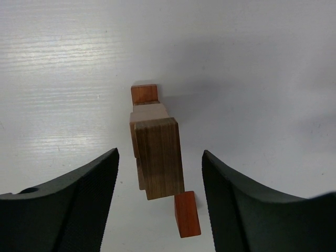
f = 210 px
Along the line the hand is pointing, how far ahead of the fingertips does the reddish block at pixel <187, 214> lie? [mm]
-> 9 millimeters.
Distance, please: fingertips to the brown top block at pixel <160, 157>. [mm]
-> 5 millimeters.
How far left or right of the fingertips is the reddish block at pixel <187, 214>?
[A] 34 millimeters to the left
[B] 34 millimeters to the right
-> [B] 34 millimeters to the right
